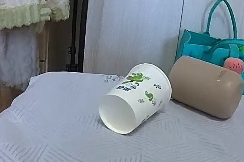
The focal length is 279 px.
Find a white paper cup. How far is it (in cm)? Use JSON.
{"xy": [135, 103], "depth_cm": 30.7}
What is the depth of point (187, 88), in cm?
40.2
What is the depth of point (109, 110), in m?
0.323
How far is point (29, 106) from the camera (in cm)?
35.6
